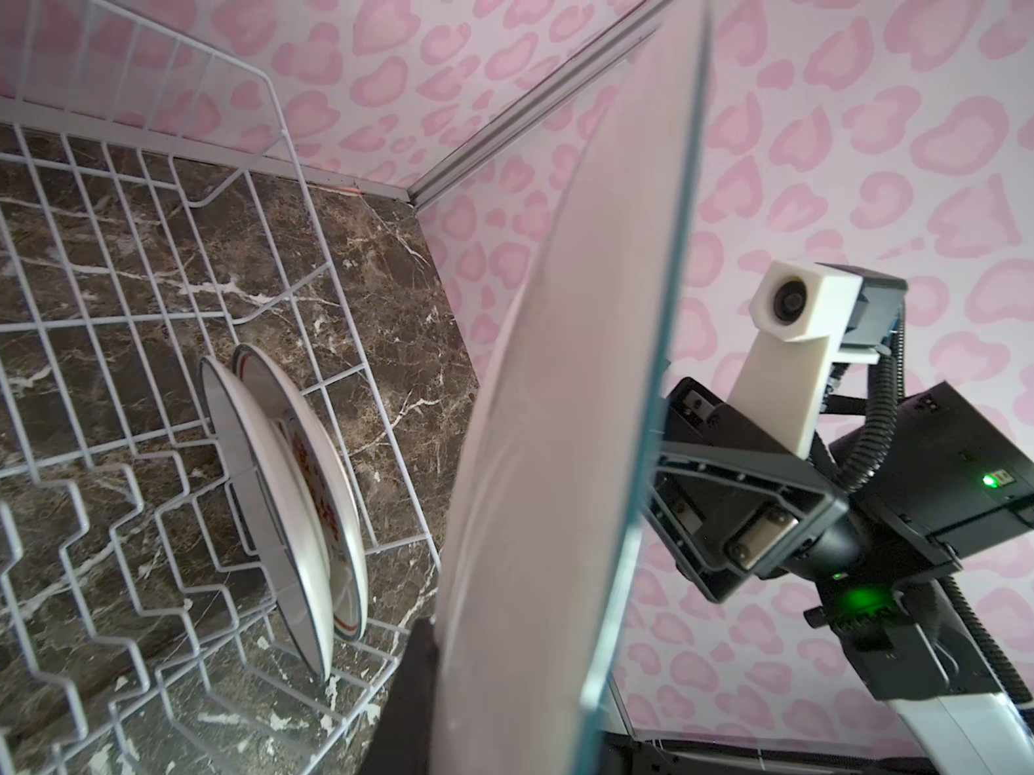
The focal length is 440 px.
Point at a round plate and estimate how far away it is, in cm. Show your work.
Position in the image: (346, 568)
Edge pixels: (261, 351), (367, 618)
Apparent size = √((367 − 261)² + (618 − 351)²) = 287 px
Actual size ≈ 15.5 cm
Distance from the camera = focal length × actual size / apparent size = 440 × 15.5 / 287 = 23.8 cm
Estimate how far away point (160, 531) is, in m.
0.314
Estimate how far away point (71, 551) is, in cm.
27.8
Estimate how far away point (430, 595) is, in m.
0.513
